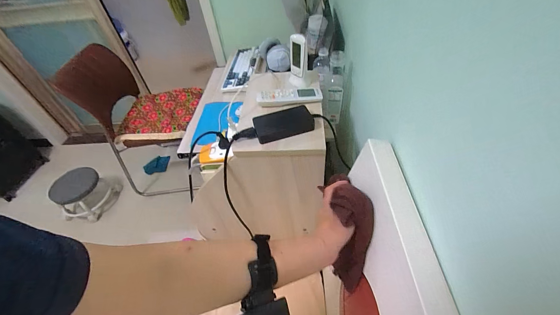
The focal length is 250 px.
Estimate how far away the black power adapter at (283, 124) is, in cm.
55.9
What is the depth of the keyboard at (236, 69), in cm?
116.2
